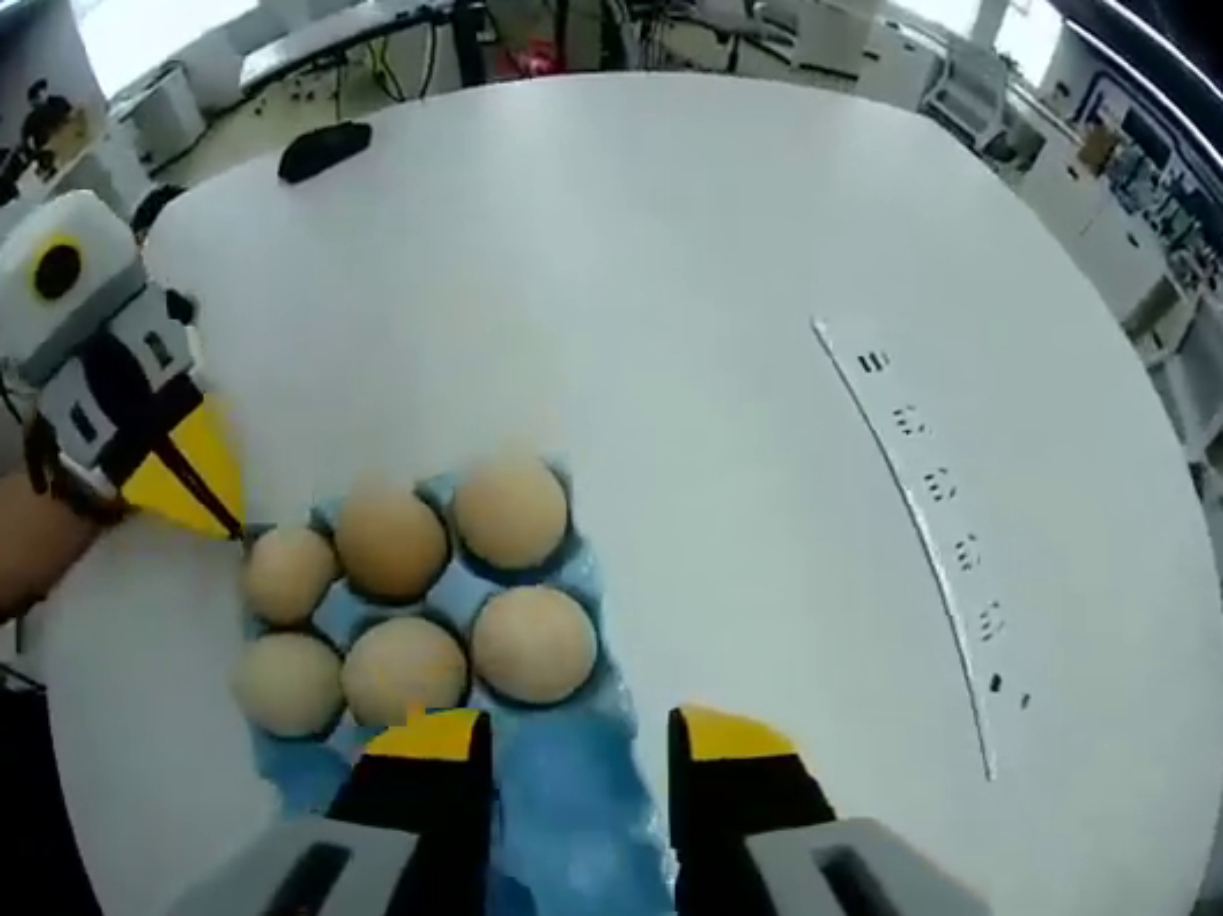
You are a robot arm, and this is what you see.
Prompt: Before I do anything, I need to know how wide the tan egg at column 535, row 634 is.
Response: 40 millimeters

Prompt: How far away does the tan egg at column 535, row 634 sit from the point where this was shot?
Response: 145 millimeters

